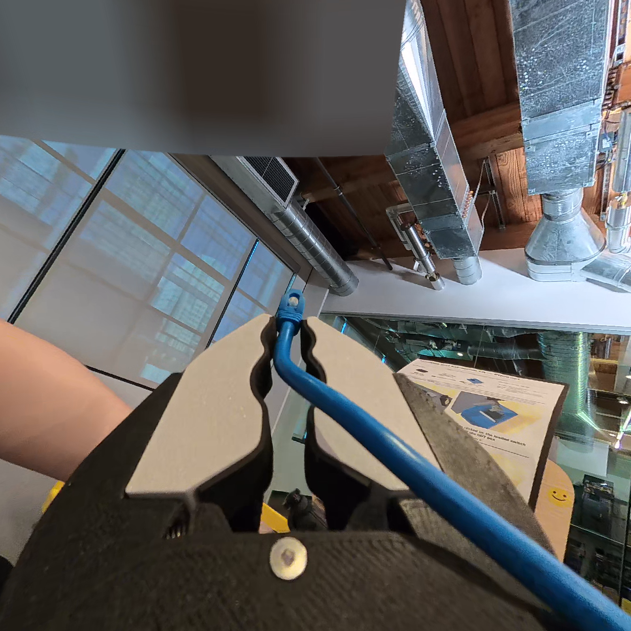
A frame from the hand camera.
The depth offset of the surface at (x=273, y=403) relative to the surface at (x=417, y=430) is 3.59 m.
In camera coordinates, the surface at (x=286, y=188) has a depth of 2.88 m.
Of the surface at (x=517, y=253) and the surface at (x=353, y=354), the camera is farther from the surface at (x=517, y=253).
Looking through the camera, the surface at (x=170, y=193) is about 3.03 m away.
The depth at the surface at (x=422, y=147) is 2.06 m.
